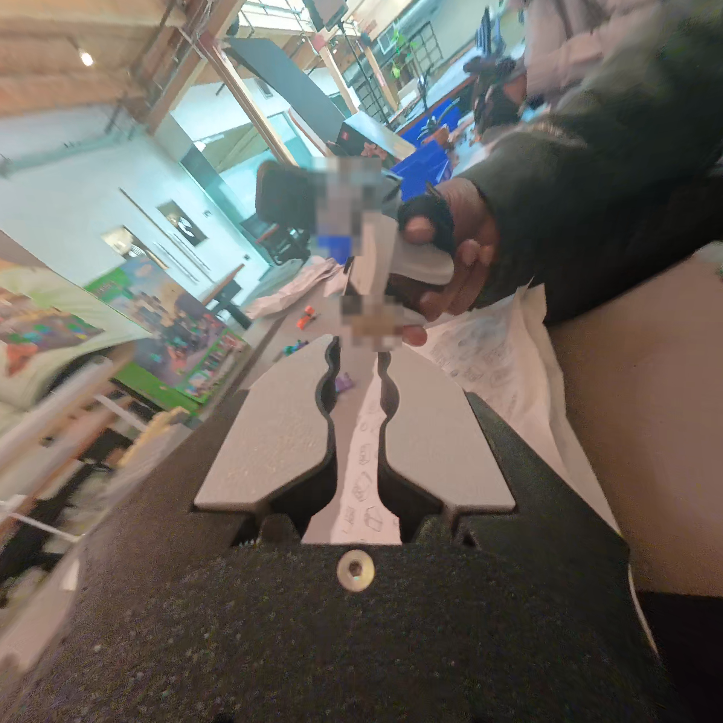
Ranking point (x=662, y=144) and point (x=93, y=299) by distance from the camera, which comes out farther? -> Point (x=93, y=299)
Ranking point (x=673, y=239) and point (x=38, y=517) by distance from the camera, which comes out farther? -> Point (x=38, y=517)
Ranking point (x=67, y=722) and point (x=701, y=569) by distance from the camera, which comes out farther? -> Point (x=701, y=569)
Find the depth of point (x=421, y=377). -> 0.101 meters
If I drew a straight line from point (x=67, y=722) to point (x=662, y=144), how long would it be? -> 0.373 meters
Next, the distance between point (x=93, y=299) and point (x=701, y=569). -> 0.632 meters
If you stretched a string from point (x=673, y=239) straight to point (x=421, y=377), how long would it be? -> 0.235 meters
